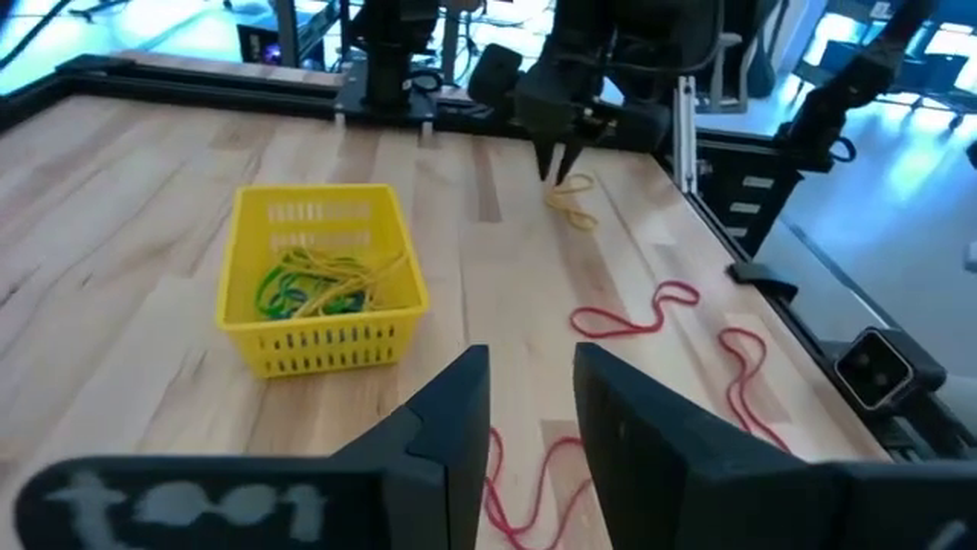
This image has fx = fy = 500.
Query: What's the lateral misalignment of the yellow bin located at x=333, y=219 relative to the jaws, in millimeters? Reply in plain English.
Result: 136mm to the left, approximately.
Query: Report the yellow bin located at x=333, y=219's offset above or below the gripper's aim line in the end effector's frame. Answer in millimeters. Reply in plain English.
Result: Go 32mm down.
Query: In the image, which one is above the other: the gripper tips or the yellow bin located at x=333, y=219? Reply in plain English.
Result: The yellow bin located at x=333, y=219 appears above the gripper tips in the image.
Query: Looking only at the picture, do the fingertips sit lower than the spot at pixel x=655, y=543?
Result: No.
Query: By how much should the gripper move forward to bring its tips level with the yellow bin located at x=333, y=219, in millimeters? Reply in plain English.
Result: Approximately 285mm.
